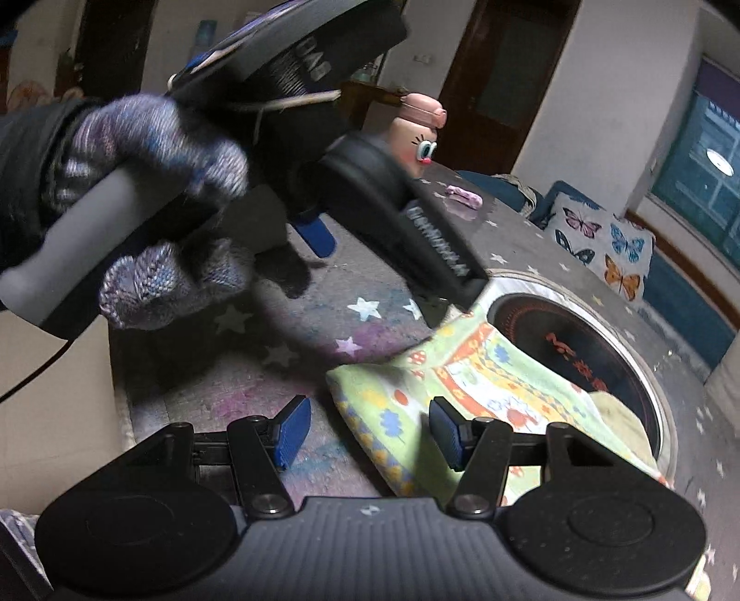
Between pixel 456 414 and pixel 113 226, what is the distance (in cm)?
13.5

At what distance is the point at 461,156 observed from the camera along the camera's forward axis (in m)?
2.477

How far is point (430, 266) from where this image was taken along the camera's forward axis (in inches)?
4.97

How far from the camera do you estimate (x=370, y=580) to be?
0.127ft

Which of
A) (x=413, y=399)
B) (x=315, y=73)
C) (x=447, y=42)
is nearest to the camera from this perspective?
(x=315, y=73)

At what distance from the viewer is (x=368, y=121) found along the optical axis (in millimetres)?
2936

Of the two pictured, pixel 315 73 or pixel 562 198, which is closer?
pixel 315 73

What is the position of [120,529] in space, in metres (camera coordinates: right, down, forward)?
(-0.043, 0.036, 0.038)

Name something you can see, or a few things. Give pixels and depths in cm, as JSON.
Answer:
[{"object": "fabric", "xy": [486, 383], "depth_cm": 20.8}]

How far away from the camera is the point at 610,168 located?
1.503 meters

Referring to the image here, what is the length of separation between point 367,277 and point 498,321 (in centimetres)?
12.9

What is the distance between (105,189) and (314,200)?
0.082 meters

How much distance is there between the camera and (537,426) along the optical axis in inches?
7.27

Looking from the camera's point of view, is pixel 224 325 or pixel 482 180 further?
pixel 482 180

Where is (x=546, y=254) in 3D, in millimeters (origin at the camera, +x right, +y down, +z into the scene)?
(292, -110, 509)

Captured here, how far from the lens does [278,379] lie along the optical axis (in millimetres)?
182

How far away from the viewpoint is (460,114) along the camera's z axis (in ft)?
7.892

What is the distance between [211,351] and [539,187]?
2.247 meters
